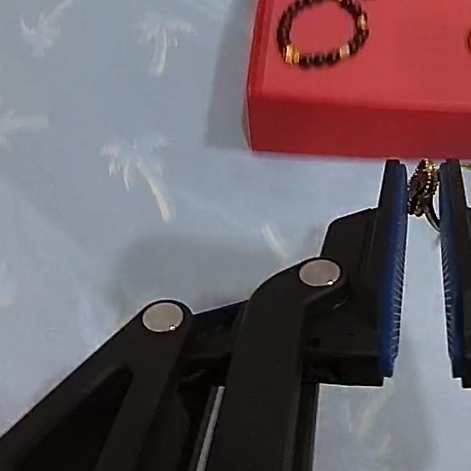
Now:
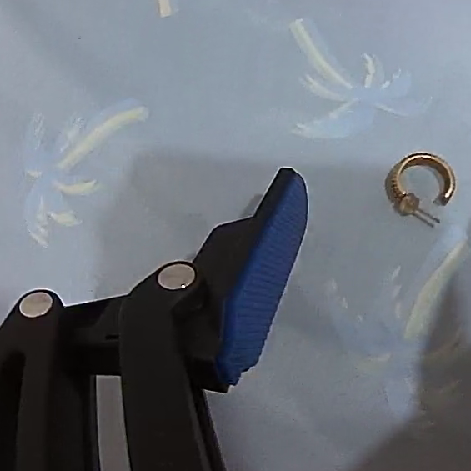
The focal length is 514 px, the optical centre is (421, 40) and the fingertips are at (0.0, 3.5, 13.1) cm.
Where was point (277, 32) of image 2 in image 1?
[253, 234]
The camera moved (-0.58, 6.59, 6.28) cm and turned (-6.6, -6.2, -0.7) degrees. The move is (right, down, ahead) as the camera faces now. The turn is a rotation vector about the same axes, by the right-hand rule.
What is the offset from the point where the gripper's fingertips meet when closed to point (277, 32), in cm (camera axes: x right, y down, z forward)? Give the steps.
In image 1: (253, 234)
Lens distortion: too large to triangulate
Depth ≈ 16.8 cm
Right of the camera ≈ -4.9 cm
Down from the camera ≈ -0.3 cm
Offset = (right, down, depth) - fingertips = (-4.9, -0.3, 16.8) - (0.0, 3.5, 13.1) = (-4.9, -3.8, 3.7) cm
If I closed now, would that point be between the fingertips? no
